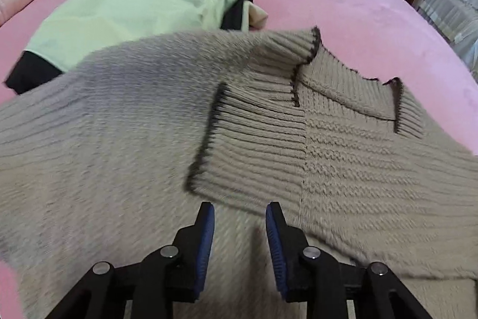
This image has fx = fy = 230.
Question: Measure the width of the ribbed cuff seen at [251, 157] from the image. Give it in millimeters. A rough figure will do.
Answer: 73 millimetres wide.

Question: What distance separates the pink bedspread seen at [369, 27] from the camera (millimeters)? A rough figure will do.
Answer: Roughly 351 millimetres.

